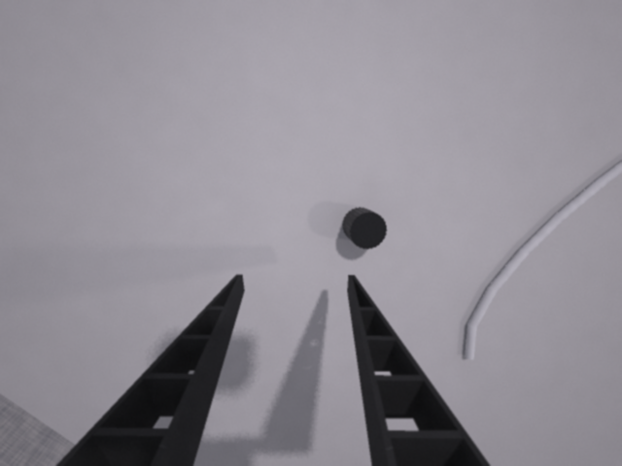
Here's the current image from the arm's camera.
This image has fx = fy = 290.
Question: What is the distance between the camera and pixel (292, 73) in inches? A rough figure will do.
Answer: 7 inches

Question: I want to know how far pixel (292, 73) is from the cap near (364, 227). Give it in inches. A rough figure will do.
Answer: 4 inches

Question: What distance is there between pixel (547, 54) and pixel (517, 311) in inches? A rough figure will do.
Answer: 7 inches

